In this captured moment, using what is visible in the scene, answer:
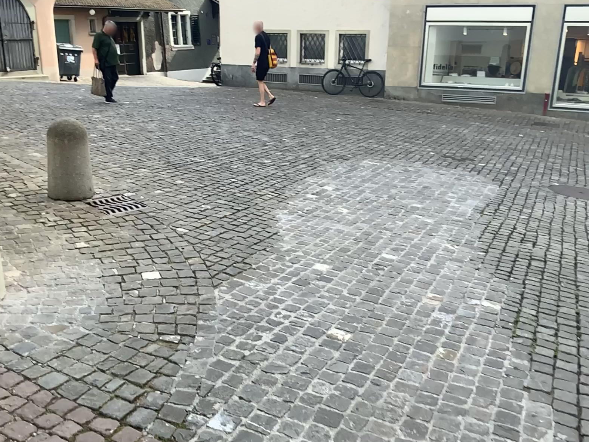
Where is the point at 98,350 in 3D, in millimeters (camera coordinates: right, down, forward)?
(-923, 608, 2749)

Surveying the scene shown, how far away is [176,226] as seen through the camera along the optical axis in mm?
4649

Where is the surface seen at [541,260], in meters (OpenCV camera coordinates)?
(1.96, 0.32, 4.82)

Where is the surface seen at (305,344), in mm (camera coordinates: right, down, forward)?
(57, 623, 2991)

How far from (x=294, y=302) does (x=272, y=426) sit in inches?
47.7

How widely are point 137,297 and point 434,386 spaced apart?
168 centimetres

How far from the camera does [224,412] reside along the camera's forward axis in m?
2.38

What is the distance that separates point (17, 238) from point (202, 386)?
2.32 m

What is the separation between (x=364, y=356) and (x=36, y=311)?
67.8 inches

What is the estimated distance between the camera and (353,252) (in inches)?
175

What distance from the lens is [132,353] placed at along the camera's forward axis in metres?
2.75

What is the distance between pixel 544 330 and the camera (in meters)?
3.48

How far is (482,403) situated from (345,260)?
69.7 inches

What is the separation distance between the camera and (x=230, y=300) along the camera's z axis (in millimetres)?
3427

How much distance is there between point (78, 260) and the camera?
12.5ft

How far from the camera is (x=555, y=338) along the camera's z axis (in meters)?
3.38

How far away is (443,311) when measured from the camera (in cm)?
361
